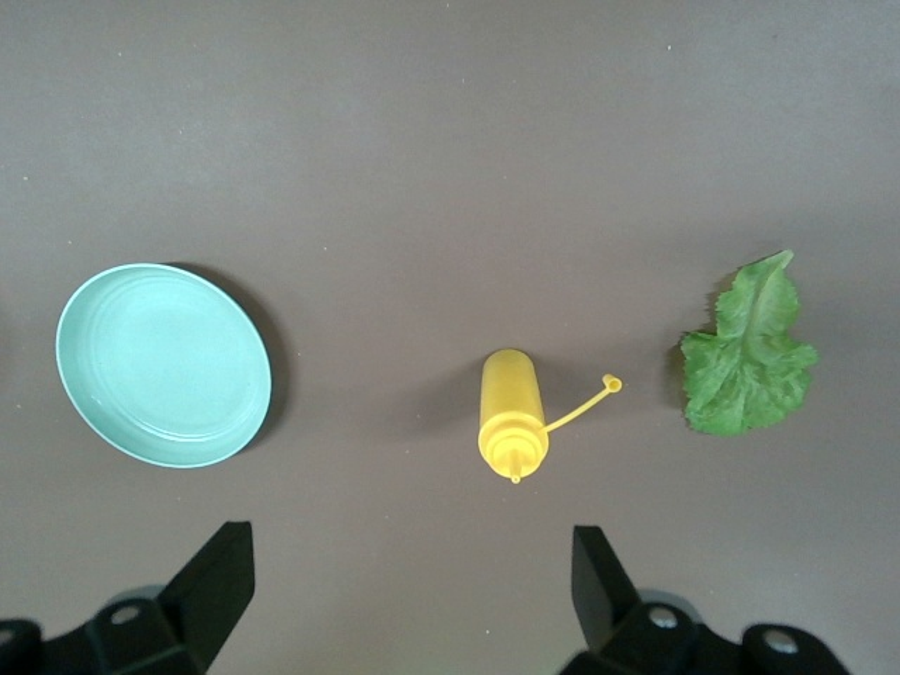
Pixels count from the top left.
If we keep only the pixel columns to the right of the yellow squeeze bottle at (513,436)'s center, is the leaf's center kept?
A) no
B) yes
B)
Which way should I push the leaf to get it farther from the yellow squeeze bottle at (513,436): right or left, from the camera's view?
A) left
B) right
B)
